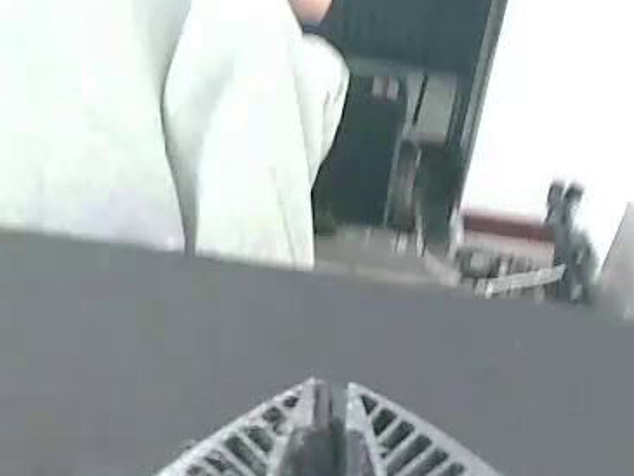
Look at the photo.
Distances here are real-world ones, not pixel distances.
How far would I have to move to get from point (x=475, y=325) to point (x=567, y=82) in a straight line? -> 1.511 metres
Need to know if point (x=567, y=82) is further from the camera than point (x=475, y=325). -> yes
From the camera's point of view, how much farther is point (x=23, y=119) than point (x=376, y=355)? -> 0.152 metres
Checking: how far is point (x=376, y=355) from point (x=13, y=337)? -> 0.209 metres
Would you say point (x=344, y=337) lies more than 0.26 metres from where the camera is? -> yes
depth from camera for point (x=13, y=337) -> 0.465 metres
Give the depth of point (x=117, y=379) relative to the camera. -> 0.446 metres
